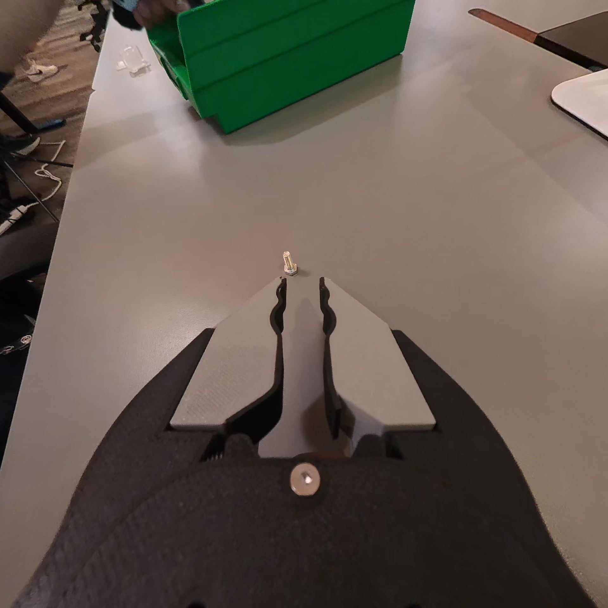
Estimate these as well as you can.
point (x=195, y=86) minus point (x=67, y=439) depth (cm) = 8.9
point (x=216, y=286) vs point (x=279, y=161) nearer = point (x=216, y=286)
point (x=269, y=603) distance from lens (cm) = 3.6
lens-to-point (x=565, y=89) distance (cm) = 25.2
d(point (x=279, y=161), point (x=565, y=89)) (cm) = 29.1
estimated depth of point (x=454, y=183) (cm) = 22.1
